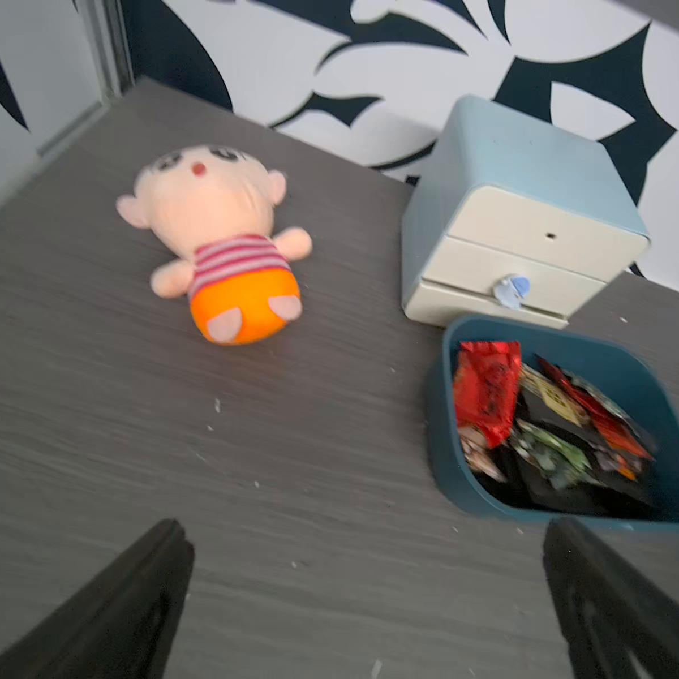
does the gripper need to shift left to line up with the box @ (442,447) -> no
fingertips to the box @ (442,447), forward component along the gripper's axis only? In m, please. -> Something like 0.168 m.
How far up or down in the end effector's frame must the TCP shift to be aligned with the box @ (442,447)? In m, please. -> You'd move 0.128 m down.
